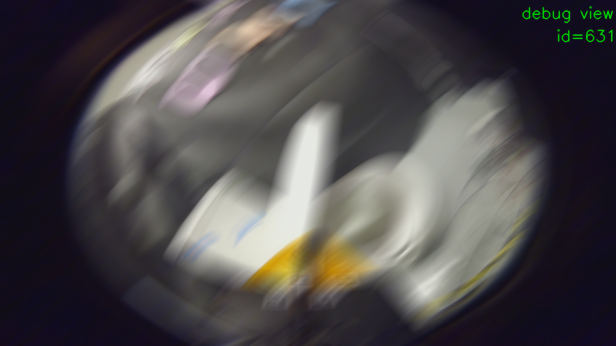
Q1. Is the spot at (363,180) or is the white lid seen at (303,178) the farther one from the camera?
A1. The spot at (363,180).

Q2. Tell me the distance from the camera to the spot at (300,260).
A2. ~3.9 in.

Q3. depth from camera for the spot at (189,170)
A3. ~24.6 in.

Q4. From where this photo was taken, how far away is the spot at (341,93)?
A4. ~22.3 in.

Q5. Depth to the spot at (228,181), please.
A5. ~19.6 in.

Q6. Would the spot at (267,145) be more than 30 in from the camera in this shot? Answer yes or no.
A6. No.

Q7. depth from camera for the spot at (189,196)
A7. ~22.8 in.

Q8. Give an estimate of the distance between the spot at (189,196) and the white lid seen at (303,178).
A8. ~28.4 in.

